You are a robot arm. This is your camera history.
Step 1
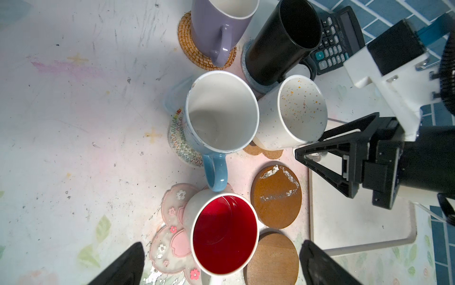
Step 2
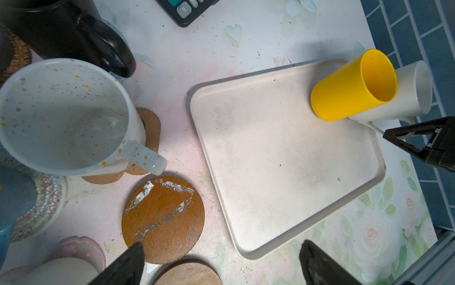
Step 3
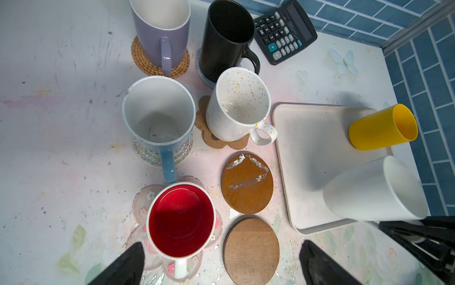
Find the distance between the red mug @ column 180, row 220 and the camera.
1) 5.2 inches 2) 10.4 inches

2)

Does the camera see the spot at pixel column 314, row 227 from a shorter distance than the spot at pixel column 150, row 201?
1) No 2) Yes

1)

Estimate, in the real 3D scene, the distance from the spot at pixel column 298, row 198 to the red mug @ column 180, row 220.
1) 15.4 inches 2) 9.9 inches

2)

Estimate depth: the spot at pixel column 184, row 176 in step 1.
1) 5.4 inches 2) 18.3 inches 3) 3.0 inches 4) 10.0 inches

4)

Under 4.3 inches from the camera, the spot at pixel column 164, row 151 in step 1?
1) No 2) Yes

1)

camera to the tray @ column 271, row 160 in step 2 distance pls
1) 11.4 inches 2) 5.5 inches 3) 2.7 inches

1)

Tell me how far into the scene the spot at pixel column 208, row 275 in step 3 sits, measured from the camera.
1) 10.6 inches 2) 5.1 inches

1)

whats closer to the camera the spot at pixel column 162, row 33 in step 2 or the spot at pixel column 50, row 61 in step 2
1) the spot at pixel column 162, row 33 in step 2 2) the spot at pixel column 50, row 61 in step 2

2)

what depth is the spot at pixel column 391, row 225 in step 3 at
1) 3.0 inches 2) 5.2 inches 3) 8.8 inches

3)

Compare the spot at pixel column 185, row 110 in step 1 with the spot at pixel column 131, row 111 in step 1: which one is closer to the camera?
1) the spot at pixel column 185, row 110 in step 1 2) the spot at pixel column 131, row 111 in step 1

1)

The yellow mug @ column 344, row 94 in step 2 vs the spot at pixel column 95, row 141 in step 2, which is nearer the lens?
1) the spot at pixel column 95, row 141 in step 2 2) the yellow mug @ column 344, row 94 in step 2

1)

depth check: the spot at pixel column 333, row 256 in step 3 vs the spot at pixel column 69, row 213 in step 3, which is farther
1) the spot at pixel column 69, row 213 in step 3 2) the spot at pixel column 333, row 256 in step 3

2)

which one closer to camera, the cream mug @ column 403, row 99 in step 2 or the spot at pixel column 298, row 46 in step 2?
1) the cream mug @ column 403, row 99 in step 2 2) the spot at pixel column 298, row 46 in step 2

1)

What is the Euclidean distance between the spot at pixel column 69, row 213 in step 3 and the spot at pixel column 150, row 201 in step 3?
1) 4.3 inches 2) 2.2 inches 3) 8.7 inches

1)

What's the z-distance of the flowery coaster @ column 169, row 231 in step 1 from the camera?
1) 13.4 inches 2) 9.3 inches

2)

